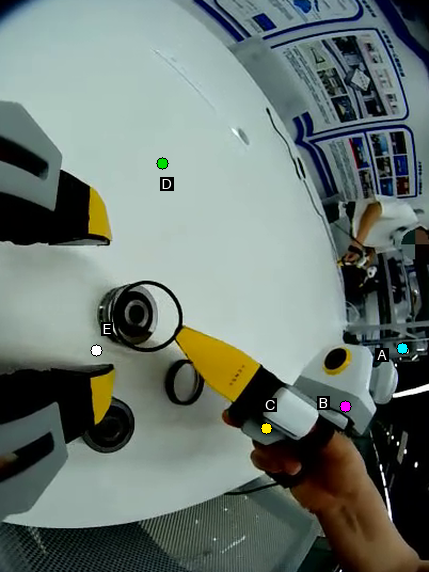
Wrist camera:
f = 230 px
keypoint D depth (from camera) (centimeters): 20.8
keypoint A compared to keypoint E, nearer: keypoint E
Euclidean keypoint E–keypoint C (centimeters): 12.5
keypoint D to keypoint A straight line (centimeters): 390.0
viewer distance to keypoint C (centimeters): 12.0
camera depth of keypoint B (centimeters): 13.1
